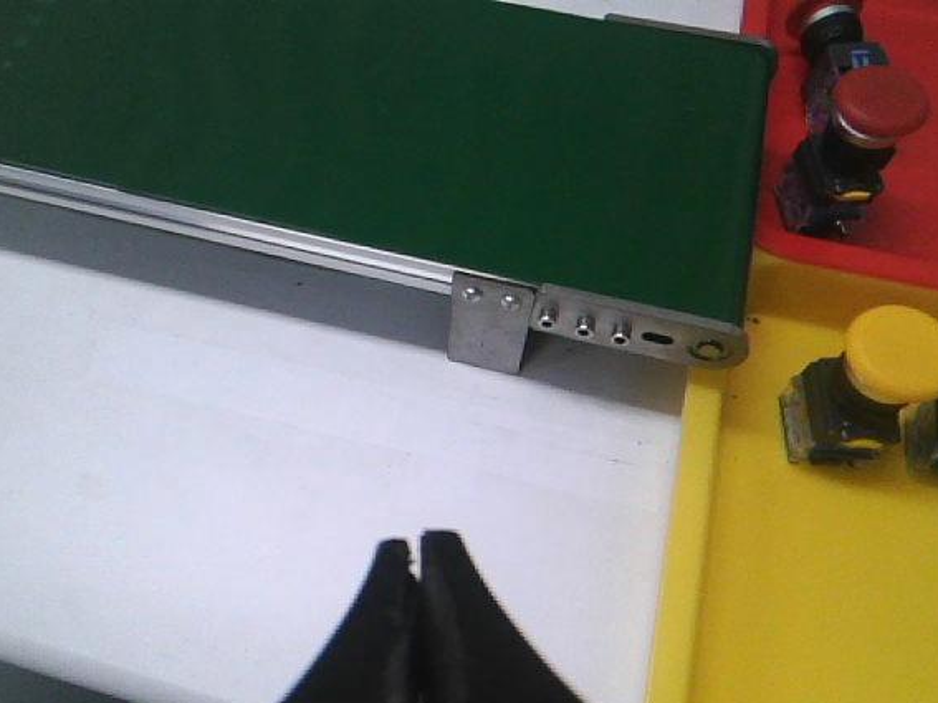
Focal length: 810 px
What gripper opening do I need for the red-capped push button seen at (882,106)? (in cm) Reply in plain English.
The red-capped push button seen at (882,106) measures 3.7 centimetres across.
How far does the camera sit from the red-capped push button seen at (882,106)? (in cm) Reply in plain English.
Measured from the camera, the red-capped push button seen at (882,106) is 34.0 centimetres away.
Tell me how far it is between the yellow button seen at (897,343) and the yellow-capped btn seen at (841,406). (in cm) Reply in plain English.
A straight line from the yellow button seen at (897,343) to the yellow-capped btn seen at (841,406) would be 3.6 centimetres long.
